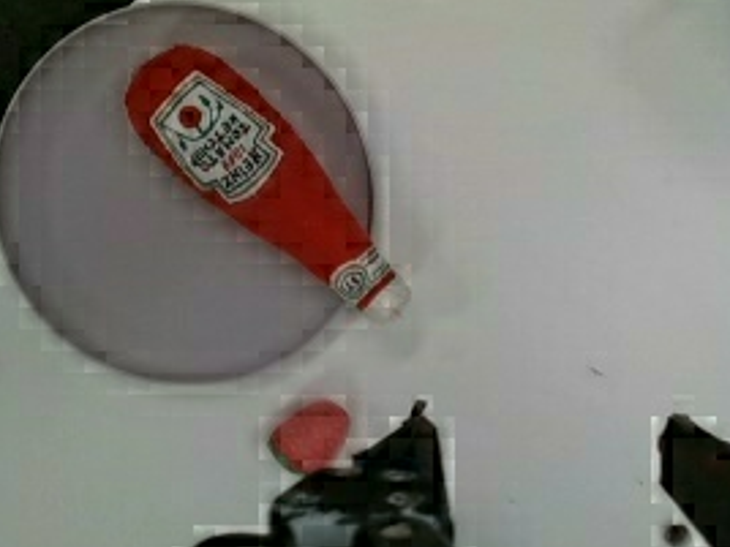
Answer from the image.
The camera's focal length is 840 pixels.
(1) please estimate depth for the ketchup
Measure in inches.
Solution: 19
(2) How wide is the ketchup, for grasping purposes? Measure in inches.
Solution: 2
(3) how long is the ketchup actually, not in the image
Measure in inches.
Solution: 8
